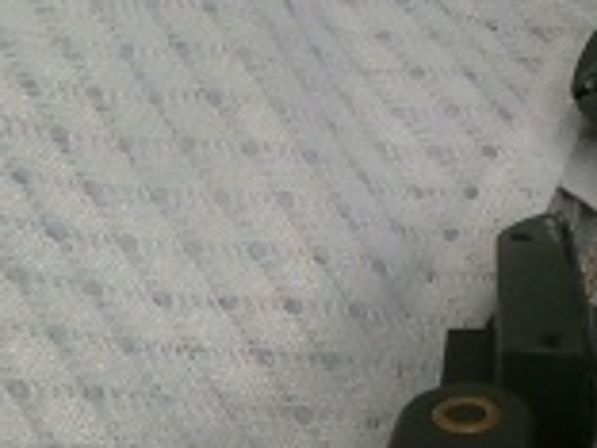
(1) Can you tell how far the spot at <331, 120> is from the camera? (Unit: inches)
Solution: Along the camera's viewing axis, the spot at <331, 120> is 4.6 inches out.
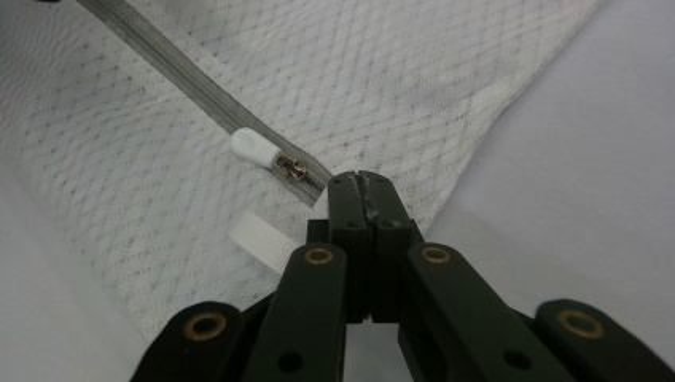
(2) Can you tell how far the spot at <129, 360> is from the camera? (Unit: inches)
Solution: Along the camera's viewing axis, the spot at <129, 360> is 4.7 inches out.
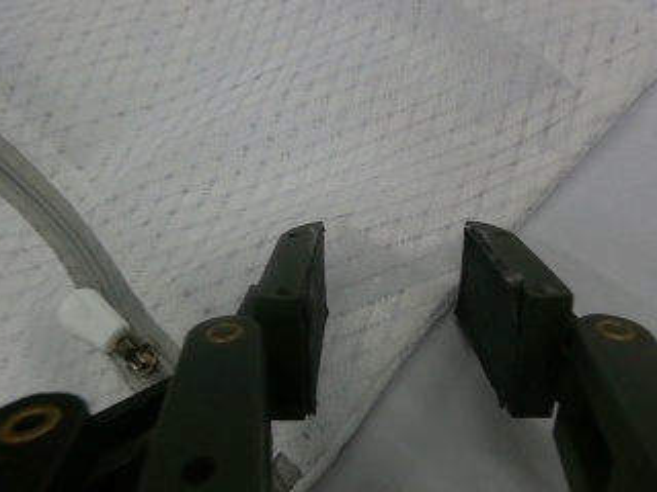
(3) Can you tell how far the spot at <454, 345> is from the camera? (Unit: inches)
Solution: Along the camera's viewing axis, the spot at <454, 345> is 4.2 inches out.
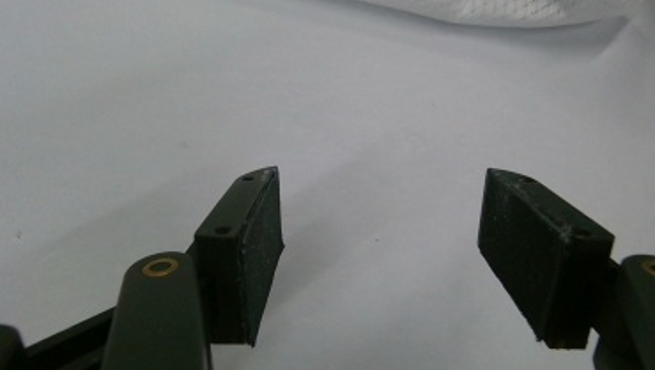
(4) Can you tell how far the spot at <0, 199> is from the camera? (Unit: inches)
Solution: Along the camera's viewing axis, the spot at <0, 199> is 4.9 inches out.
